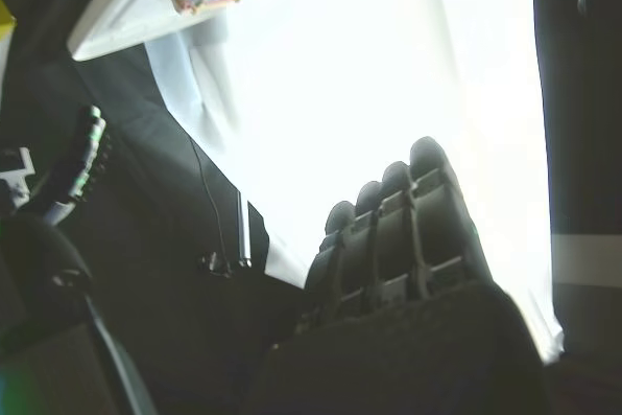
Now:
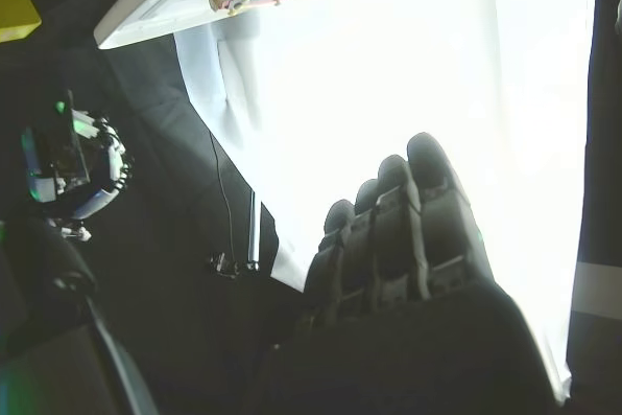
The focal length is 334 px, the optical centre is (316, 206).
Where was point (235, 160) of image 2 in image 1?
[217, 162]
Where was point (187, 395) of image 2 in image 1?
[194, 402]
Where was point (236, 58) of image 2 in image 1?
[208, 63]
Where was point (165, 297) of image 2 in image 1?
[162, 305]
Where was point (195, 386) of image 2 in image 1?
[201, 391]
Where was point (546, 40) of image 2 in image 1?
[485, 6]
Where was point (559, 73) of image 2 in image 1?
[502, 35]
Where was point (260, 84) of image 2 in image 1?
[233, 85]
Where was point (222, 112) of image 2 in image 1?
[200, 116]
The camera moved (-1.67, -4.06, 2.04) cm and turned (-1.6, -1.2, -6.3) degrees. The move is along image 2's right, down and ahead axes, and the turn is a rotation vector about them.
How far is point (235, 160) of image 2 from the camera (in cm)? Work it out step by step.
Same point in image 1: (217, 162)
Lens distortion: small
Without the rotation = (217, 162) rotated by (1.6, 1.2, 6.3) degrees = (230, 143)
Parallax in y = 143 - 160 = -17 px
Pixels from centre = 143 - 206 = -63 px
Depth = (focal length * move down - pixels from centre * move ahead) / parallax = (334 * (-4.06) - (-63) * 2.04) / (-17) = (-1356.04 - (-128.52)) / (-17) = -1227.52 / (-17) = 72.2 cm
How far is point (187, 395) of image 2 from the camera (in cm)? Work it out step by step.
Same point in image 1: (194, 402)
Lens distortion: small
Without the rotation = (194, 402) rotated by (1.6, 1.2, 6.3) degrees = (184, 374)
Parallax in y = 374 - 395 = -21 px
Pixels from centre = 374 - 206 = 168 px
Depth = (focal length * move down - pixels from centre * move ahead) / parallax = (334 * (-4.06) - 168 * 2.04) / (-21) = (-1356.04 - 342.72) / (-21) = -1698.76 / (-21) = 80.9 cm
